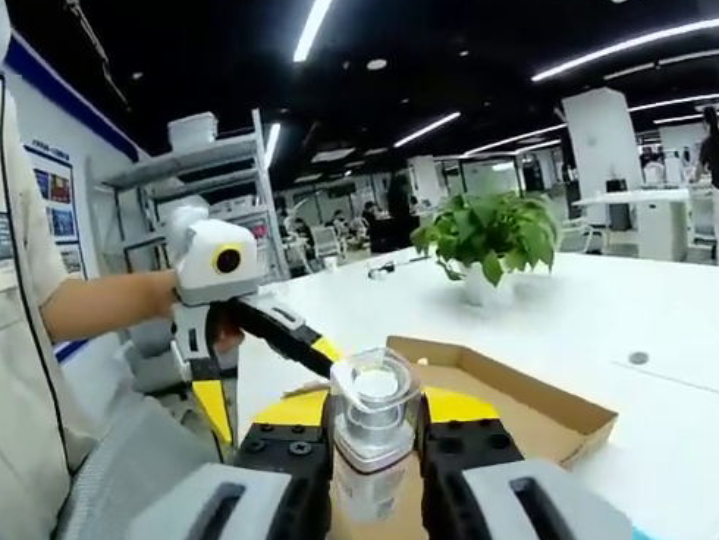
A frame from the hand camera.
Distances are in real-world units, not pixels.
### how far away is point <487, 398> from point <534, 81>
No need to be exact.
Approximately 191in.

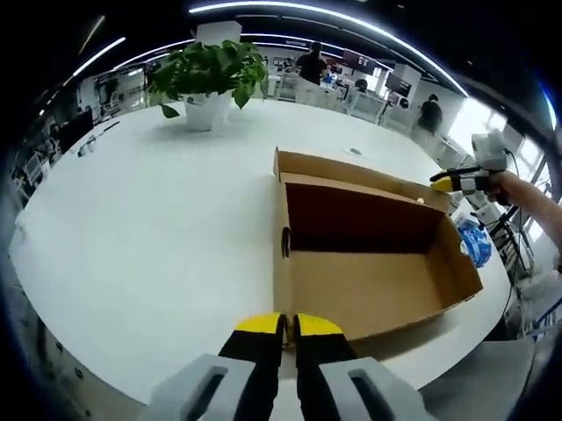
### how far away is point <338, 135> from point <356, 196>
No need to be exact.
Approximately 20in.

